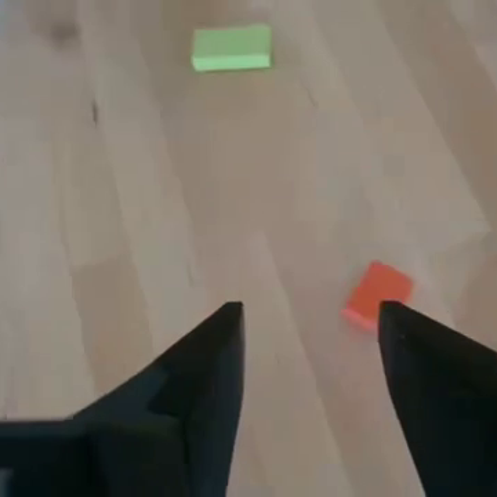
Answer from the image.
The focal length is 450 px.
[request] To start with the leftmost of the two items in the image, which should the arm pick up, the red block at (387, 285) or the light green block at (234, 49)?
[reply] the light green block
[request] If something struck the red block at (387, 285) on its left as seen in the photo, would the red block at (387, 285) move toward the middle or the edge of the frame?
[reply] the edge
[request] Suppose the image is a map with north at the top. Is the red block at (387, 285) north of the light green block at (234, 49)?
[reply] no
